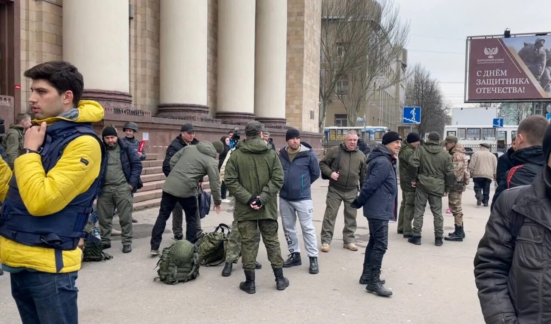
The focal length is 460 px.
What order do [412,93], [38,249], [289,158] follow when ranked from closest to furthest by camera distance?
[38,249], [289,158], [412,93]

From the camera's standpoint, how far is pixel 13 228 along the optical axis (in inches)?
90.2

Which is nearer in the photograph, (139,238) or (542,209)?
(542,209)

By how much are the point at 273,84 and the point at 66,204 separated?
17.9 meters

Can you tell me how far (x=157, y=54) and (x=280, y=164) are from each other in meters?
10.5

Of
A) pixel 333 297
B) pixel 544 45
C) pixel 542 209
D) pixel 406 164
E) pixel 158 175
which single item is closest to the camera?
pixel 542 209

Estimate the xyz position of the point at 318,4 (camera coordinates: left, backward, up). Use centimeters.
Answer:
(-246, -2609, 898)

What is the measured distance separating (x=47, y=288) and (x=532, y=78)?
28508mm

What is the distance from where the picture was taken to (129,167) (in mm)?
6961

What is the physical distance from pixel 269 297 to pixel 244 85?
12784 mm

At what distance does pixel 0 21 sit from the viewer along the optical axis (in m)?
9.49

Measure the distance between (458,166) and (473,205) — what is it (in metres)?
4.50

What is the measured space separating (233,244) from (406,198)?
4.04 meters

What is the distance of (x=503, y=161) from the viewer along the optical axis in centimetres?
539

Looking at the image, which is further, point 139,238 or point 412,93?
point 412,93

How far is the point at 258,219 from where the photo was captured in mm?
5305

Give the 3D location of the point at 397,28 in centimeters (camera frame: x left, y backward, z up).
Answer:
(-989, -3709, 1078)

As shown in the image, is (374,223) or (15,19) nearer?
(374,223)

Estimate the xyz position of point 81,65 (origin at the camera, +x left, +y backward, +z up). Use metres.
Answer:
(4.40, -10.39, 2.18)

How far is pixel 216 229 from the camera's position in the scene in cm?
657

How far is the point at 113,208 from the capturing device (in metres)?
6.93

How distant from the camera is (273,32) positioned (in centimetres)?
1945

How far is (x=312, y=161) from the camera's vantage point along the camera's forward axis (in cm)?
662
